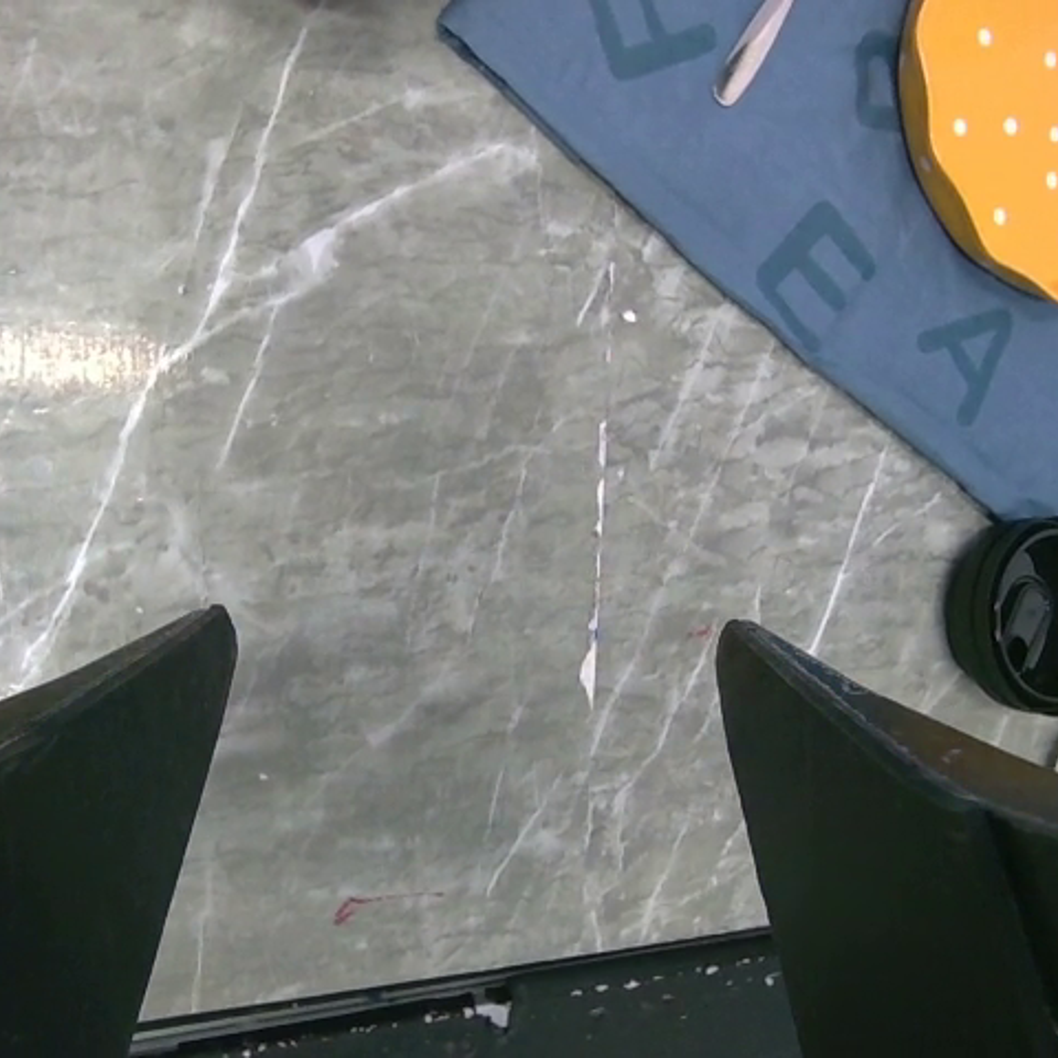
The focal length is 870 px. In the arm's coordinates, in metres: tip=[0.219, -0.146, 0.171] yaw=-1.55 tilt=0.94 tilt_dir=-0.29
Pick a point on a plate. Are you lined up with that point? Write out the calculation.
Plate: pixel (1054, 115)
Going straight down, the gripper lands at: (308, 581)
Error right in the picture ≈ 0.339 m
Error up in the picture ≈ 0.217 m
Picture right, in the arm's axes = (cos(yaw), sin(yaw)) = (cos(-1.55), sin(-1.55)) = (0.021, -1.000)
Picture up, in the arm's axes = (-sin(yaw), cos(yaw)) = (1.000, 0.021)
Move = error right × picture right + error up × picture up = 0.339 × (0.021, -1.000) + 0.217 × (1.000, 0.021) = (0.224, -0.334) m
Target = tip + move = (0.219, -0.146) + (0.224, -0.334) = (0.443, -0.480) m
Length of the move = √(0.224² + (-0.334)²) = 0.402 m
Lined up (within 0.02 m)? 0.402 ≥ 0.02, so no
